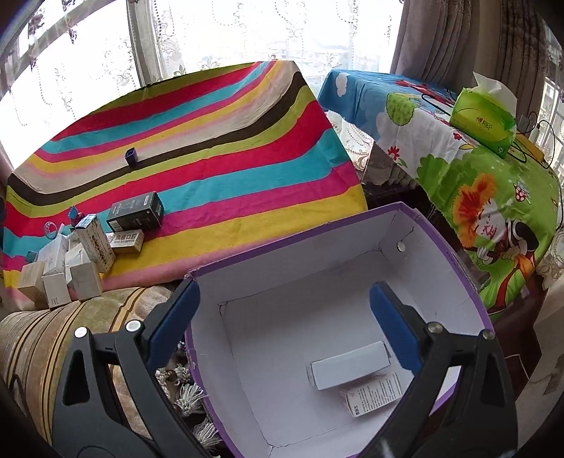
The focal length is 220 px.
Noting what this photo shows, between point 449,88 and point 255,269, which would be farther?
point 449,88

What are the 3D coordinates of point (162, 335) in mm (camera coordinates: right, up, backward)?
(-48, -46, -66)

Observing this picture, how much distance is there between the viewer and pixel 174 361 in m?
0.154

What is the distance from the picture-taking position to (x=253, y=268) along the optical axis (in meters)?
0.258

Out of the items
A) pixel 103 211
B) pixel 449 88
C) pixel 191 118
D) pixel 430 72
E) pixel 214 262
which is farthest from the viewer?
pixel 449 88

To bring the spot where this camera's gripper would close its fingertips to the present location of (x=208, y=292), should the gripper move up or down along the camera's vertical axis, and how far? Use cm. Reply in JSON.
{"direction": "down", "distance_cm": 5.9}

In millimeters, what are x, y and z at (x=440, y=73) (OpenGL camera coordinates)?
(682, 641, -604)

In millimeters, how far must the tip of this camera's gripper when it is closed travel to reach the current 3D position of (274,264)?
143

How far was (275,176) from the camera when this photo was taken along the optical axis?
0.341 meters

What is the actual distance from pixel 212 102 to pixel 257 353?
614 millimetres

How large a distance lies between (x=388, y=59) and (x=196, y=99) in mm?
739

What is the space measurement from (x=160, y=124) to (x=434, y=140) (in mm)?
681

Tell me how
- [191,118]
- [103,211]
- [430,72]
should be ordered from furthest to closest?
[430,72] > [191,118] > [103,211]

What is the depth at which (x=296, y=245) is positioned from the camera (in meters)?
0.259

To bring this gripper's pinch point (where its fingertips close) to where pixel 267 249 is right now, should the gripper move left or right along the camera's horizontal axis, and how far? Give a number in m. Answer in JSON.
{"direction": "left", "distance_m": 0.021}

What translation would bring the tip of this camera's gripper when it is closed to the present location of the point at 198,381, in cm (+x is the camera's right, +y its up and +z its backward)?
(-8.0, -11.1, -1.5)

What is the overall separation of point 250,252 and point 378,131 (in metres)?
0.416

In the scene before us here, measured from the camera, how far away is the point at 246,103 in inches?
19.12

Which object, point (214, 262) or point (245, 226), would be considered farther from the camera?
point (245, 226)

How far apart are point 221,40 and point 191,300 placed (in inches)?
29.41

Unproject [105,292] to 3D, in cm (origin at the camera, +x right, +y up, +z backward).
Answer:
(-21.1, -8.6, -17.7)

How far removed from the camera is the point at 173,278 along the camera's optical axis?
0.231 m

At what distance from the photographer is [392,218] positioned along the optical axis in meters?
0.300

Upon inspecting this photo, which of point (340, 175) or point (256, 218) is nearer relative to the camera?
point (256, 218)

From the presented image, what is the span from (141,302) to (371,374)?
28.6cm

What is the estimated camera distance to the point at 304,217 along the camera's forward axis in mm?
281

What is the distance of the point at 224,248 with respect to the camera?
0.252m
